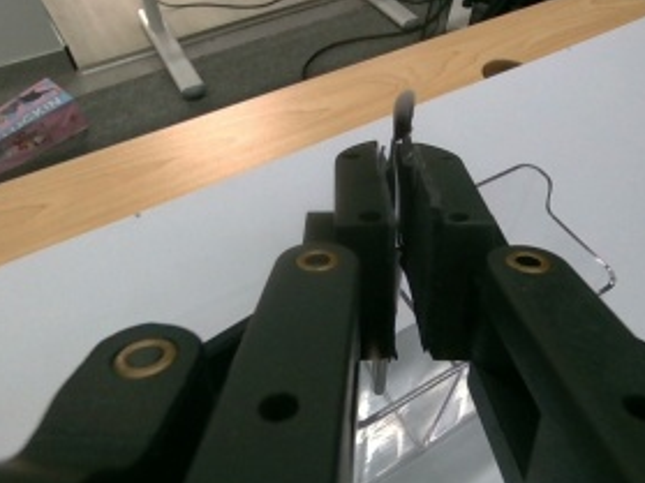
Weighing point (195, 195) against the holder located at (555, 227) for camera distance, the nearer is the holder located at (555, 227).
The estimated depth of point (10, 172) from the camera is 131 centimetres.
The nearer to the camera, of point (347, 216) and point (10, 153), is point (347, 216).
Point (137, 167) sits 39 centimetres from the camera.
Point (79, 100) has a depth from the camera of 143 centimetres.
The depth at point (31, 125) is 127 centimetres.
